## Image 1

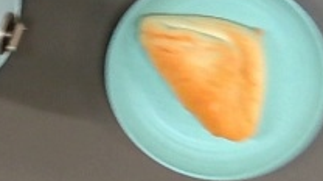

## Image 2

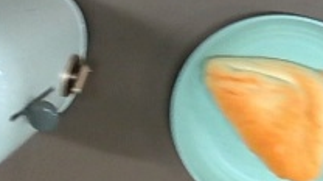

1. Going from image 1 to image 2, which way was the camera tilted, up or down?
up
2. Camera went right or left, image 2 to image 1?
right
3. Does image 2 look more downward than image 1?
no
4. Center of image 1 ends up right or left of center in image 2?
right
